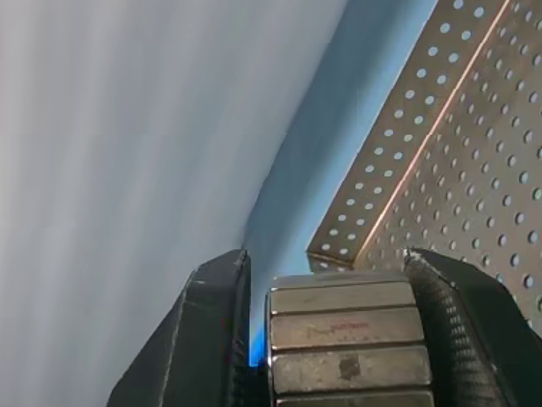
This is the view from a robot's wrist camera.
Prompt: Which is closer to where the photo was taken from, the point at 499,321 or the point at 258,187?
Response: the point at 499,321

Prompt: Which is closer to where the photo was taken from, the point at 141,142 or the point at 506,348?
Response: the point at 506,348

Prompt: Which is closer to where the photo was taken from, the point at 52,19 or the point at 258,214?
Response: the point at 52,19

